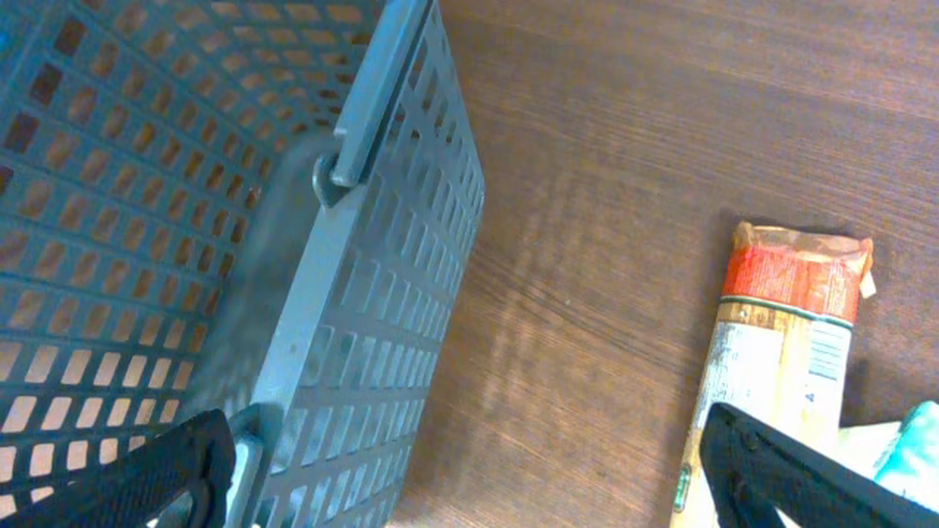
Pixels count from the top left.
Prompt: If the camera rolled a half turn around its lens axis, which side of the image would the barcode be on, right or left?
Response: left

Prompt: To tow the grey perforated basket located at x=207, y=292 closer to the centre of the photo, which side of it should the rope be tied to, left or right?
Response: right

